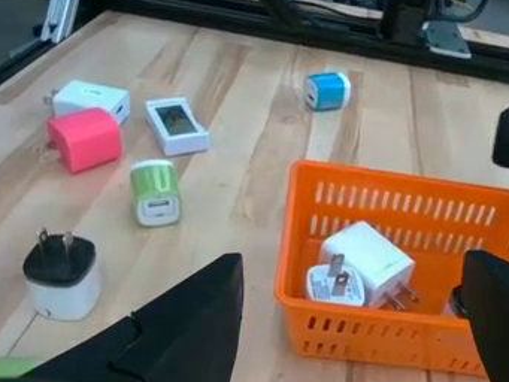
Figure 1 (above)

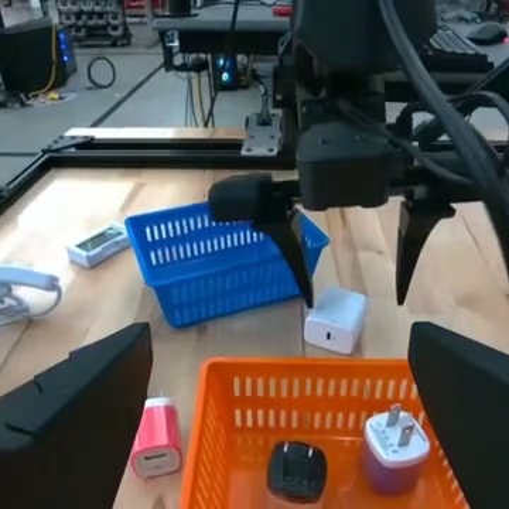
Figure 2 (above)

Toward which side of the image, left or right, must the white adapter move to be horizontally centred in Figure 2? left
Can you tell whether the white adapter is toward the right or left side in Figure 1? right
